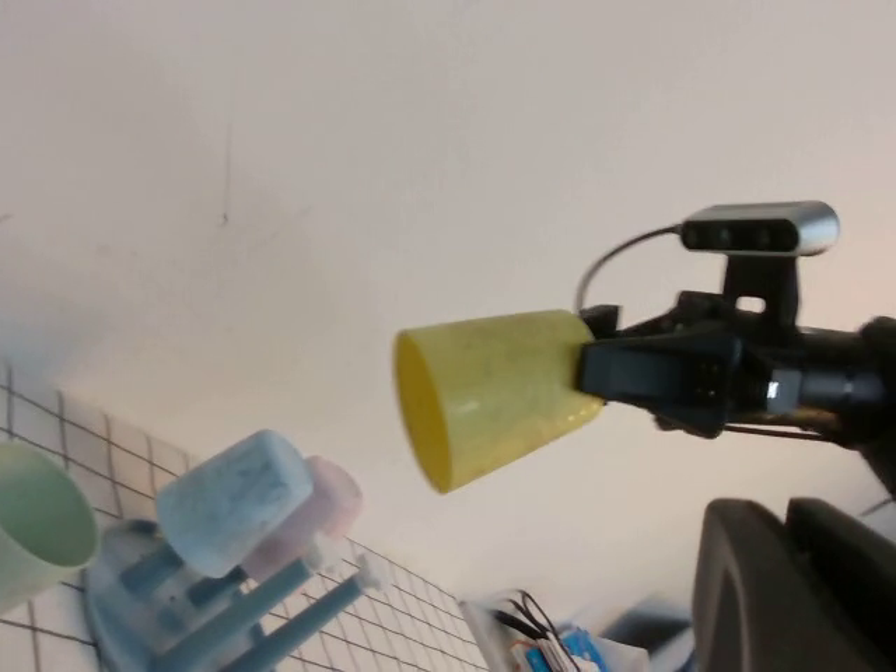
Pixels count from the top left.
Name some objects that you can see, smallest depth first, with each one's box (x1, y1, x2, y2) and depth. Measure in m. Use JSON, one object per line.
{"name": "light green cup", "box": [0, 442, 99, 615], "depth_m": 0.459}
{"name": "light blue cup", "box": [157, 430, 314, 578], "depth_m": 0.572}
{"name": "blue cup rack", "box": [85, 521, 385, 672], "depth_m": 0.612}
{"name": "pink cup", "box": [242, 456, 363, 582], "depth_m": 0.629}

